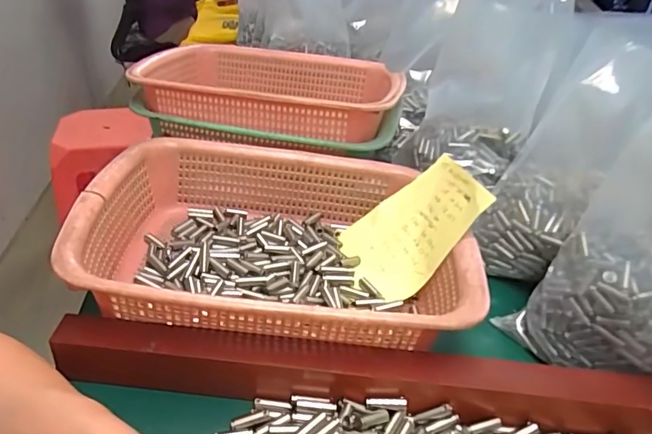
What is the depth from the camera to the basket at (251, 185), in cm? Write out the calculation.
Edge pixels: (54, 242), (489, 289)
Real size across the view ~ 36.4 cm
Size in pixels = sqrt((489 - 54)**2 + (289 - 242)**2) = 438 px
Focal length ~ 480 px
Distance from the camera = focal length * real size / size in pixels = 480 * 36.4 / 438 = 39.9 cm
